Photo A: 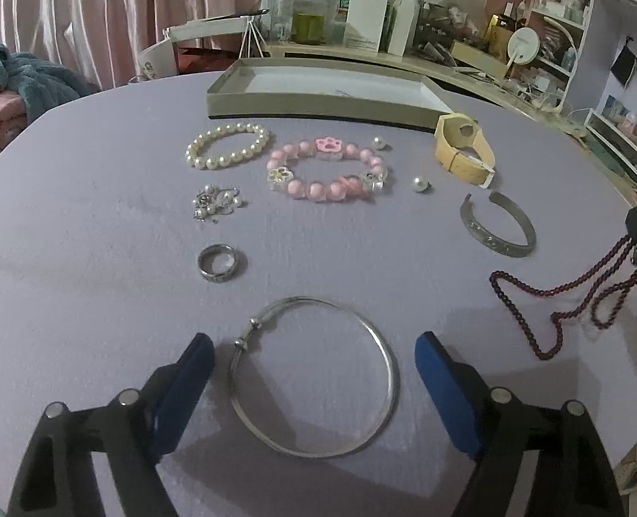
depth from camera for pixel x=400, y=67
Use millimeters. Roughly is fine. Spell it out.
Six hundred fifty millimetres.
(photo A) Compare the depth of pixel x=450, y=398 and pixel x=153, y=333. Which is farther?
Pixel x=153, y=333.
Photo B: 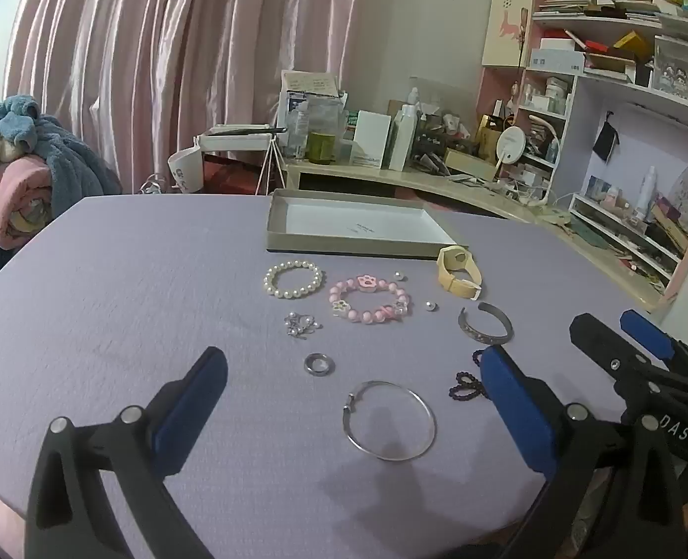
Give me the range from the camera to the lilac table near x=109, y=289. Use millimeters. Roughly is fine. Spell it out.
Two hundred seventy-two millimetres.
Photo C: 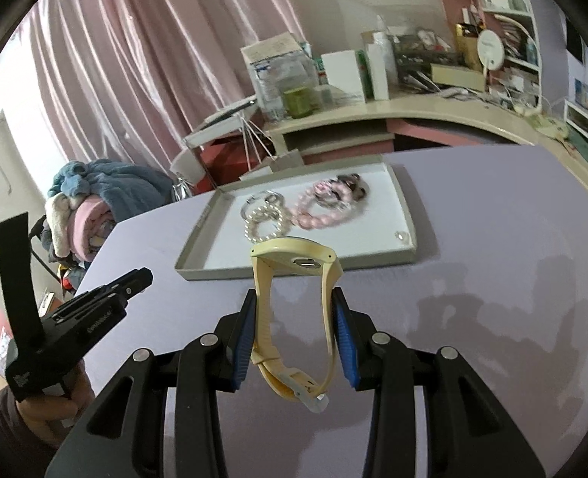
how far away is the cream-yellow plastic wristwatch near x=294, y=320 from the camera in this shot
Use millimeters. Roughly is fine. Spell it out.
Two hundred eighteen millimetres.
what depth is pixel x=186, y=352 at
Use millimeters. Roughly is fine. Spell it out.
Sixty-eight millimetres.
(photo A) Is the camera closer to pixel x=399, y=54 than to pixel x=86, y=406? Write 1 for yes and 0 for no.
0
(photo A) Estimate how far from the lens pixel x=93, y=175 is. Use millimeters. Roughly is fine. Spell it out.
One hundred ninety-four millimetres.
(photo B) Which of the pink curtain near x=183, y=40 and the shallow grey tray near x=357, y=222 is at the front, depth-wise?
The shallow grey tray.
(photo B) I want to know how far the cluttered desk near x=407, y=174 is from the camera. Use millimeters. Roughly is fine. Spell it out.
Nine hundred seventy-nine millimetres.
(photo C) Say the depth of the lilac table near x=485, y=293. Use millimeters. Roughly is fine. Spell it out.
One hundred sixty-four millimetres.
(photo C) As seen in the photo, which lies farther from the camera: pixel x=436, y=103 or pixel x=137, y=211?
Pixel x=137, y=211.
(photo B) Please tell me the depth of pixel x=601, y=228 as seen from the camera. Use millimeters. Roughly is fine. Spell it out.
Seven hundred forty-nine millimetres.
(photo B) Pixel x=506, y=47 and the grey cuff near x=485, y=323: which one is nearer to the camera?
The grey cuff near x=485, y=323.
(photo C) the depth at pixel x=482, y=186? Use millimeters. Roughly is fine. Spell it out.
Two hundred fifty millimetres.
